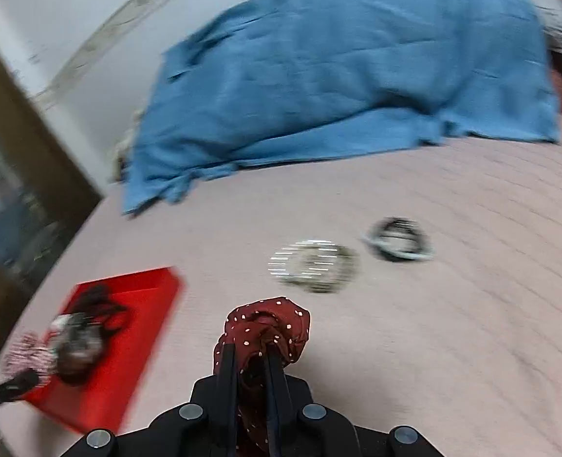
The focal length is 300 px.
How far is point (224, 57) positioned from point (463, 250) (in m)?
0.634

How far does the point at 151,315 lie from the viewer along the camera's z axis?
308 mm

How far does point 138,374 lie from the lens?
264mm

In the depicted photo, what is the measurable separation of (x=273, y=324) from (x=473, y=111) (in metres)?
0.526

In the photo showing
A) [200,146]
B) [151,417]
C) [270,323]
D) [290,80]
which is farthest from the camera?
[200,146]

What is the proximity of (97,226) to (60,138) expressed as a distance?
683mm

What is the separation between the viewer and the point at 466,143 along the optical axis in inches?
15.56

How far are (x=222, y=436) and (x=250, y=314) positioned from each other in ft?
0.228

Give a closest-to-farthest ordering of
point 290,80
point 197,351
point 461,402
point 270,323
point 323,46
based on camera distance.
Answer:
point 270,323 → point 461,402 → point 197,351 → point 323,46 → point 290,80

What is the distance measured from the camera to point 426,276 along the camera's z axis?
0.260 metres

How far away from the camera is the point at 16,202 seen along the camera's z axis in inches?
33.26

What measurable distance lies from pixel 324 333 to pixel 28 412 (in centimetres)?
48.2

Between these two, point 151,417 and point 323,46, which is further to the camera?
point 323,46

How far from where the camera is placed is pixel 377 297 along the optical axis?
26.4 centimetres

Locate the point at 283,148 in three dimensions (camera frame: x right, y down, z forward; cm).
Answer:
(0.7, -15.4, 56.4)

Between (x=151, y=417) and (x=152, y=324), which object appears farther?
(x=152, y=324)

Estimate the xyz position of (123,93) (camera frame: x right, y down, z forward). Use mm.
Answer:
(-572, -541, 948)

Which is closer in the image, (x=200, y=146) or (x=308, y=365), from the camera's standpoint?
(x=308, y=365)

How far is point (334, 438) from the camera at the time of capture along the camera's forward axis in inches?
2.28

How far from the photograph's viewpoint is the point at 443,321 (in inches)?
8.56

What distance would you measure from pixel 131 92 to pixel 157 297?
3.126 feet

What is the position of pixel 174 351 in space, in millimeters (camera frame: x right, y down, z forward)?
(-117, 135, 297)

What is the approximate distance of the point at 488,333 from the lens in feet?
0.624
